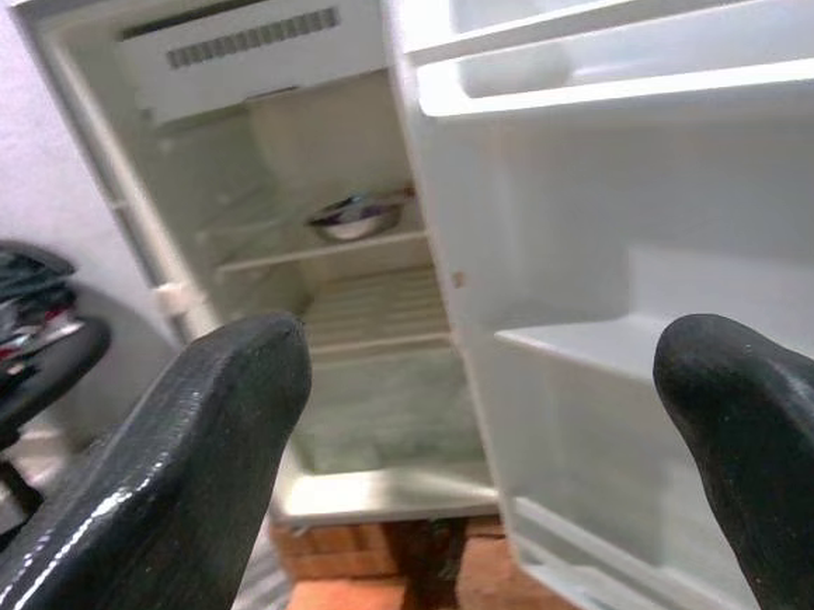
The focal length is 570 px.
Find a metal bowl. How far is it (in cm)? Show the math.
Pixel: (359, 216)
Edges: (317, 233), (397, 202)
Size in the image = √((397 - 317)² + (233 - 202)²) = 86 px
Physical size ≈ 12.2 cm
Depth = focal length · physical size / size in the image = 570 · 12.2 / 86 = 80.9 cm
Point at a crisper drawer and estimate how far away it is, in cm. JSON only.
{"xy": [313, 37], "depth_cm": 66.6}
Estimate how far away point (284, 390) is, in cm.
9.1
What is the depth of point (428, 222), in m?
0.515
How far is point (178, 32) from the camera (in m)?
0.681
